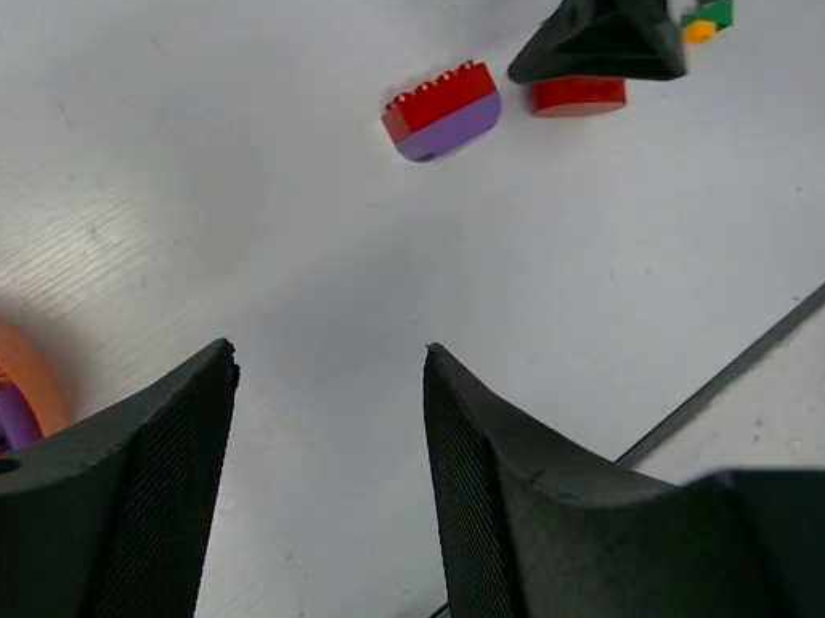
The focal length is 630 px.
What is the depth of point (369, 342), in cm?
38.8
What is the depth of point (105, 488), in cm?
7.6
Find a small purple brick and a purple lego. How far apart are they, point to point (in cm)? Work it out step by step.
Small purple brick: at (469, 122), depth ≈ 37.1 cm
Purple lego: at (2, 414), depth ≈ 25.9 cm
Offset in the image plane ≈ 26.2 cm
Depth offset = 37.1 − 25.9 = 11.2 cm
Total distance = √(offset in the image plane² + depth offset²) = √(26.2² + 11.2²) = 28.5 cm
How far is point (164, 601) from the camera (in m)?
0.100
